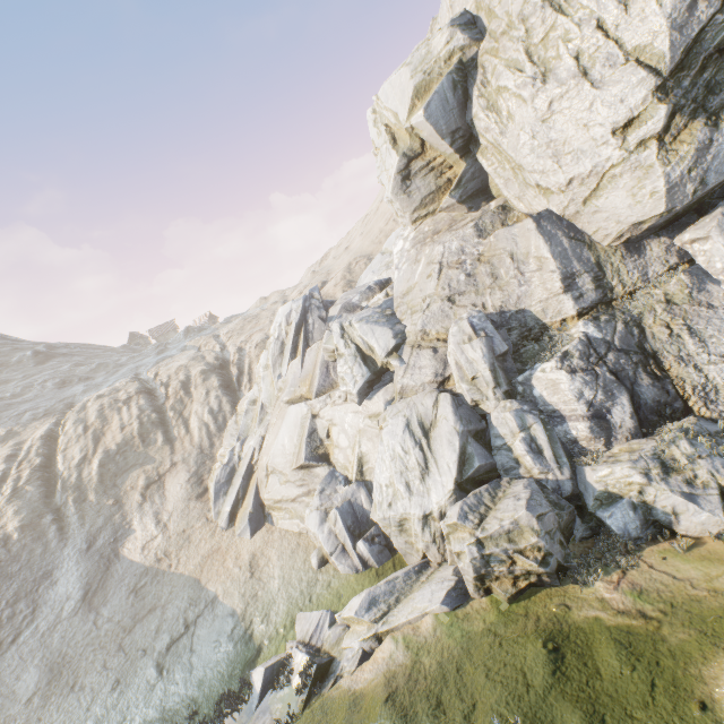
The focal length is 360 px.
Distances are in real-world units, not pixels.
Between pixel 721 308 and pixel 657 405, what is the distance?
4047 mm

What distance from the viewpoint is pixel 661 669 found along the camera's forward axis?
7.39m

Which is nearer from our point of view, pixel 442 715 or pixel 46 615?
pixel 442 715

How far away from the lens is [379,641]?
39.6 ft

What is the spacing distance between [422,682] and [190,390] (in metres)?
33.0

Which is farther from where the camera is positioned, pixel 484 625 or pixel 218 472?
pixel 218 472

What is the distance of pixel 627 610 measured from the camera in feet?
29.1

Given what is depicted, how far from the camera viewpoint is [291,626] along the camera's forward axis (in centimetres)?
1463

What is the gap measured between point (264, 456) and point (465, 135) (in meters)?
21.7

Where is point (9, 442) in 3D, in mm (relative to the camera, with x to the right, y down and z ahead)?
(-36108, 8288, 37094)

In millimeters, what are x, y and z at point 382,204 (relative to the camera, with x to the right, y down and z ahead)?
(3518, -26524, 60844)

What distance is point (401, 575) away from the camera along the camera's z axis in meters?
13.5

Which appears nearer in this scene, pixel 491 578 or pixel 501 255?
pixel 491 578

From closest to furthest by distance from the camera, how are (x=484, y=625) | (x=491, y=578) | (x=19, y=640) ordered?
(x=484, y=625), (x=491, y=578), (x=19, y=640)

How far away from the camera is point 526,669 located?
339 inches

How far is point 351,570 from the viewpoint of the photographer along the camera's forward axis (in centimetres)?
1555

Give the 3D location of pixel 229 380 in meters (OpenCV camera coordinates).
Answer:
(-13.83, 1.94, 37.66)

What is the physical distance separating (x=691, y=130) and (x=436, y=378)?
12416 mm

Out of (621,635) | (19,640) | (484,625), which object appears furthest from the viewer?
(19,640)

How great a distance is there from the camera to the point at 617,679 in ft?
25.0

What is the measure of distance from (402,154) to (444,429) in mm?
15928

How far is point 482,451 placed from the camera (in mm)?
13945

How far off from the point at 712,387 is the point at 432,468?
9692 mm
